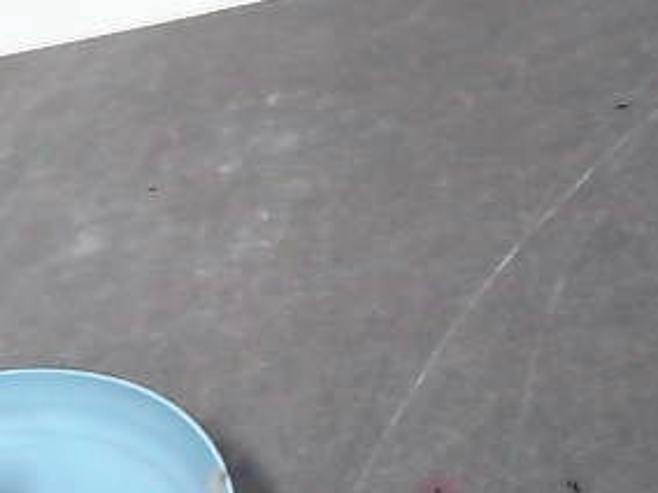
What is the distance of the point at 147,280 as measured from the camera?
17.73 inches

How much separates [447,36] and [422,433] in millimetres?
353

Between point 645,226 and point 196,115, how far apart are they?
283mm

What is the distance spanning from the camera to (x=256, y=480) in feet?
1.07

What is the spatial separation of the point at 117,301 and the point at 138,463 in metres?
0.12

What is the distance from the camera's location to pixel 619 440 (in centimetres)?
31.5

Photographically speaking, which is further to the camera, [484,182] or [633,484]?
[484,182]

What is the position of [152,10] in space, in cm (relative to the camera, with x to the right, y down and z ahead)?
(-13.1, -17.5, 78.4)

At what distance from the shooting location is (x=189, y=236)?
47.8cm

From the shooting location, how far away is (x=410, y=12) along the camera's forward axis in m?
0.68

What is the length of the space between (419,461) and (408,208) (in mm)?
162

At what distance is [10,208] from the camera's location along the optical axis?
0.55 metres

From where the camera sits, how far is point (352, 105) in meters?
0.57

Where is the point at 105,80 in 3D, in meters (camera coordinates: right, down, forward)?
(-0.147, -0.110, 0.691)

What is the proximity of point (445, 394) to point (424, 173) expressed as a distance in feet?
0.53

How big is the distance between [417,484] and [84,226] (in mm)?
257

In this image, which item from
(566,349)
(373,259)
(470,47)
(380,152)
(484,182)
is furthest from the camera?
(470,47)

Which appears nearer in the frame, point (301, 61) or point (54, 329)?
point (54, 329)

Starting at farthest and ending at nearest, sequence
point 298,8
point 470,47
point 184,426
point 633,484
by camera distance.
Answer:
point 298,8
point 470,47
point 184,426
point 633,484

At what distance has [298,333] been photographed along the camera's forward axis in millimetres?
393

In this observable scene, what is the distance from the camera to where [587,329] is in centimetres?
36.4

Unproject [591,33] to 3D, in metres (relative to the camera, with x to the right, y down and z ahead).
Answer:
(0.137, -0.111, 0.588)

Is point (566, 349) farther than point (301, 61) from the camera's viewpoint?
No
